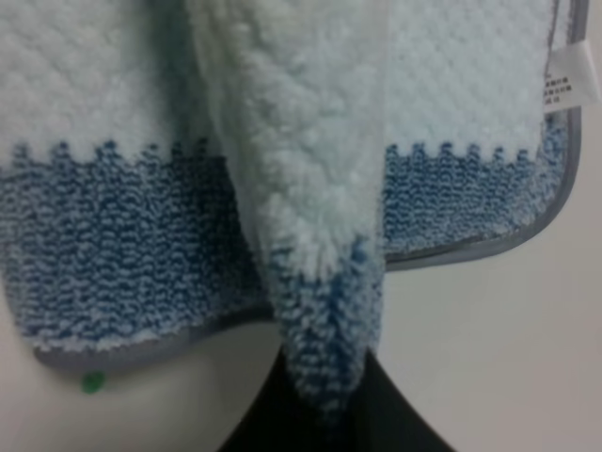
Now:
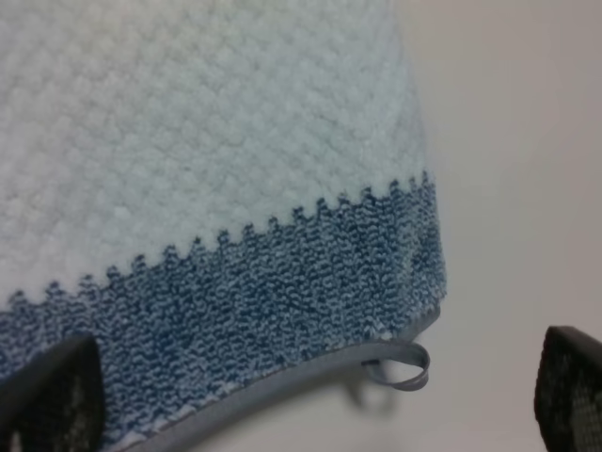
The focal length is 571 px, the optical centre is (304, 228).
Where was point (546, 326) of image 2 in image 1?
out of view
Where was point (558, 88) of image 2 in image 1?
out of view
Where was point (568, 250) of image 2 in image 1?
out of view
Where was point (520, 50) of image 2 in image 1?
out of view
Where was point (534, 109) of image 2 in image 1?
out of view
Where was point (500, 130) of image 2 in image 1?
out of view
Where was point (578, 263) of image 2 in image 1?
out of view
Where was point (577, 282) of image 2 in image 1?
out of view
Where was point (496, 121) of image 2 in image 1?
out of view
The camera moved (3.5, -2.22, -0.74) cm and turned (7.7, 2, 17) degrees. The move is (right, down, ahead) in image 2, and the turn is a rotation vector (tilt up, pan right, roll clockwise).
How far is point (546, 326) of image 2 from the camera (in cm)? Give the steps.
Match in image 1: out of view, so can't triangulate
Estimated depth ≈ 25.6 cm
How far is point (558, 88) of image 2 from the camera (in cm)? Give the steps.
Match in image 1: out of view, so can't triangulate
Estimated depth ≈ 25.8 cm
